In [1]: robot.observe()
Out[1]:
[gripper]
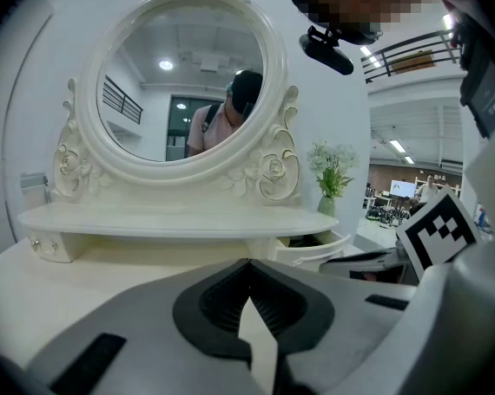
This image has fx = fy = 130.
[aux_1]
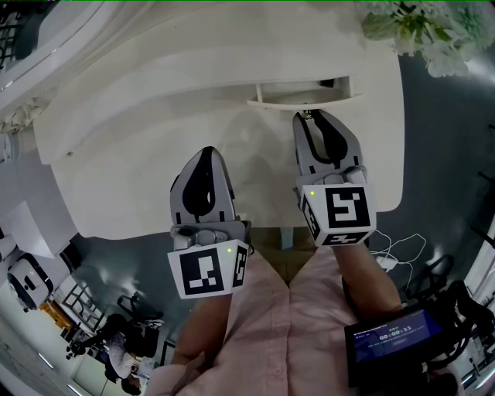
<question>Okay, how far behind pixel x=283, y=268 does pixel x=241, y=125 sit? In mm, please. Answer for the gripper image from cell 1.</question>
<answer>188</answer>
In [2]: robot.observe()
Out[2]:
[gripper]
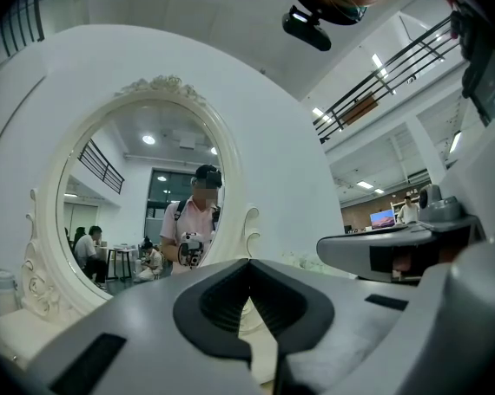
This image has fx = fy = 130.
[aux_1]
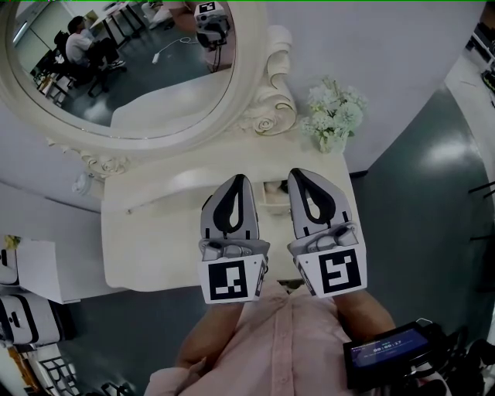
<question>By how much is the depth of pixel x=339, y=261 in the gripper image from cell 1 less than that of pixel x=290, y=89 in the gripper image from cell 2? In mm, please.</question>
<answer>3262</answer>
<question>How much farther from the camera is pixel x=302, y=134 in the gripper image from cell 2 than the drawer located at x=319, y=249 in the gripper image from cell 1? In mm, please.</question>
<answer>504</answer>
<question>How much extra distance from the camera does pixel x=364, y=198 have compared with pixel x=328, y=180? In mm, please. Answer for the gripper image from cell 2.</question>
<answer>4096</answer>
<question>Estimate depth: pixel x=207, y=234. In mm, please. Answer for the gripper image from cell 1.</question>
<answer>177</answer>
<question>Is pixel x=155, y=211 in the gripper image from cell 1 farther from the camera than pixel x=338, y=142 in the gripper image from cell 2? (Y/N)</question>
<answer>N</answer>
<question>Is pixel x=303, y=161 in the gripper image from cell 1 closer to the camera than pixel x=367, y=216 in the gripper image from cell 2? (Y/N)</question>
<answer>Y</answer>
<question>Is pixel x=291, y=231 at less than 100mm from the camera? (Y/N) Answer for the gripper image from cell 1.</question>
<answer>N</answer>
